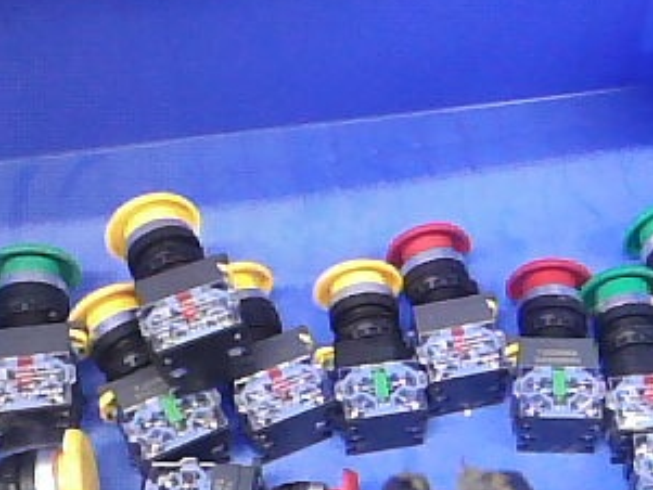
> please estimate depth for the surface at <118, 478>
It's 41.9 centimeters away.
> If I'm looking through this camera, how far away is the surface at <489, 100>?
The depth is 54.9 centimeters.
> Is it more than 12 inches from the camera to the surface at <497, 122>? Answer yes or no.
Yes
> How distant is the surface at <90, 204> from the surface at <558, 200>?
It comes to 22.2 centimeters.
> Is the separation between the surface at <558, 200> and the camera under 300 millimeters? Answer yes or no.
No
